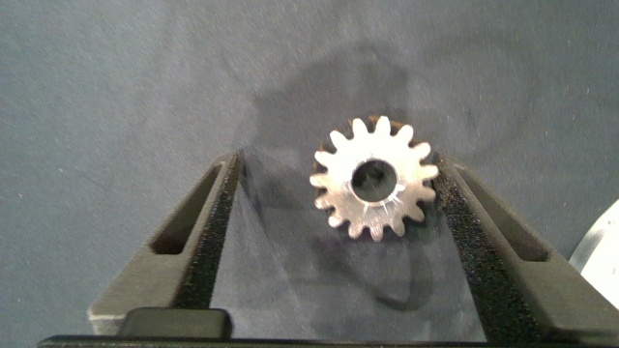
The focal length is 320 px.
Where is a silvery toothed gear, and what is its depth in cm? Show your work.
Location: (370, 183)
Opposite edges: (368, 227), (381, 116)
Size in pixels = √((381 − 368)² + (227 − 116)²) = 112 px
Physical size ≈ 4.0 cm
Depth = focal length × physical size / size in pixels = 320 × 4.0 / 112 = 11.4 cm
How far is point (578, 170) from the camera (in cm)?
12.6
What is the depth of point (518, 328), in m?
0.069
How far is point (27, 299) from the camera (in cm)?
14.9
